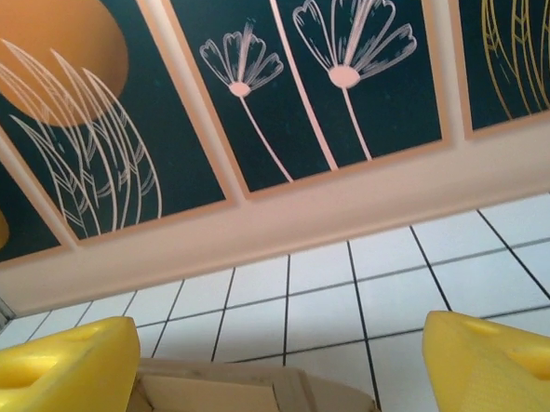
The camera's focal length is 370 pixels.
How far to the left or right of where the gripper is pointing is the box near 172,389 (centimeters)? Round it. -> 10 to the left
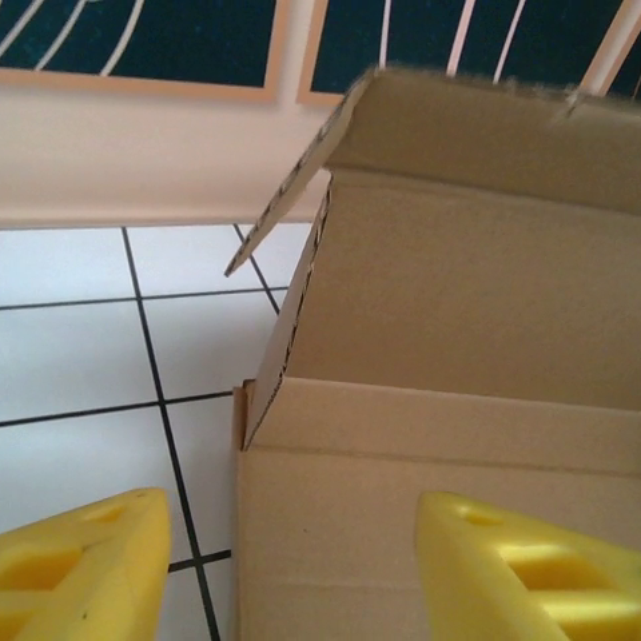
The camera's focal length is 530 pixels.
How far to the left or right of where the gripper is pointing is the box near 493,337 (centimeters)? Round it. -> 9 to the right
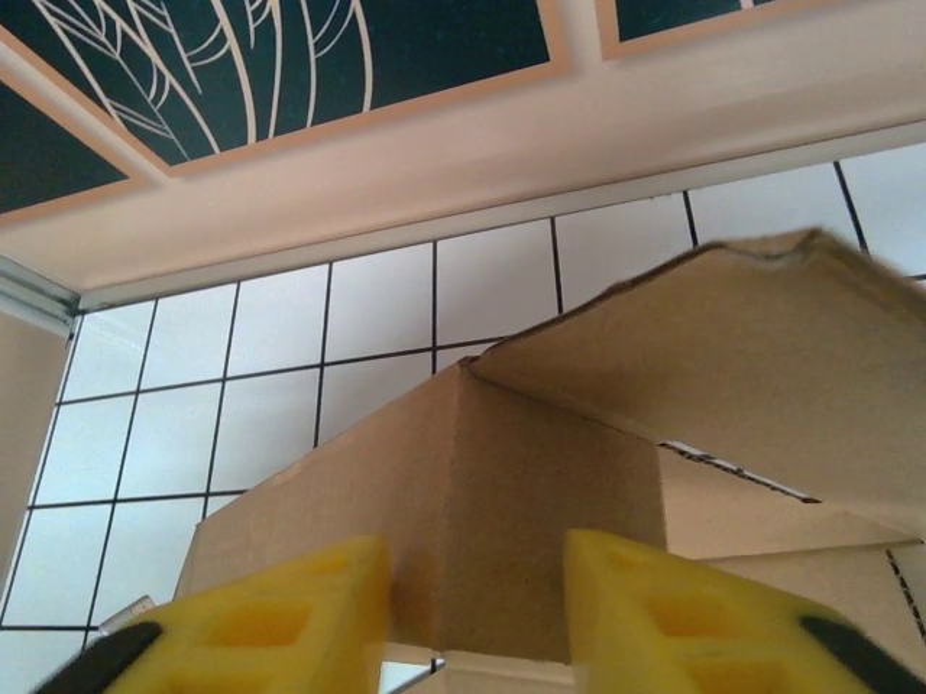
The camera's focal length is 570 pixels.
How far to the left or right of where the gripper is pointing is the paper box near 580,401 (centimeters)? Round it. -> 2 to the right
